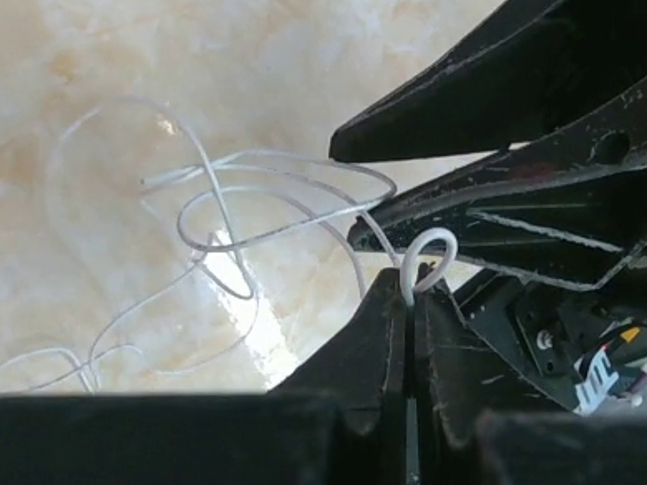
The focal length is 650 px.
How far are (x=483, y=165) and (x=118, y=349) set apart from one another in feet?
0.69

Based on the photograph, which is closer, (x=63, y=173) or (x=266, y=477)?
(x=266, y=477)

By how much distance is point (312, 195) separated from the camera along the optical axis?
364 mm

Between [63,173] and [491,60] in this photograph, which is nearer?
[491,60]

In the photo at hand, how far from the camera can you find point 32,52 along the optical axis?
0.970 ft

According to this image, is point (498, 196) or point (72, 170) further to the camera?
point (72, 170)

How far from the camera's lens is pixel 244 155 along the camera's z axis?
13.51 inches

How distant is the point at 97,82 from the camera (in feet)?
1.01

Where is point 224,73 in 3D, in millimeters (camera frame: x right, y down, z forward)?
(-50, -87, 338)

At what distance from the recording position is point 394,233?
0.18m

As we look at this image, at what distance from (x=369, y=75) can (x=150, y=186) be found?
0.475ft

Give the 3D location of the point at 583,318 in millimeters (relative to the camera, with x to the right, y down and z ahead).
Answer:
(187, 55, 453)

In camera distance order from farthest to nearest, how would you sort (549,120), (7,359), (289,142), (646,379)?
(646,379), (289,142), (7,359), (549,120)

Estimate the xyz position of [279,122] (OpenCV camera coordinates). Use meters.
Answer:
(-0.023, -0.065, 0.353)

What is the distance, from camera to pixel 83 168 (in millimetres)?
306

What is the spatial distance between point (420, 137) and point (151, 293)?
0.17 m

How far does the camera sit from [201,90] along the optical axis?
33.2 cm

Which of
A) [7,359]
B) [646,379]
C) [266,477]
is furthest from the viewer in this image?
[646,379]

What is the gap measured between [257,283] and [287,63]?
120 millimetres

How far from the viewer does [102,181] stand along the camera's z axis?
31.0 cm

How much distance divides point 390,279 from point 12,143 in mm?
220

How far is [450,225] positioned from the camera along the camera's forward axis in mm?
181

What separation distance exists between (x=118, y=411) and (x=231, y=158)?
31.0 centimetres
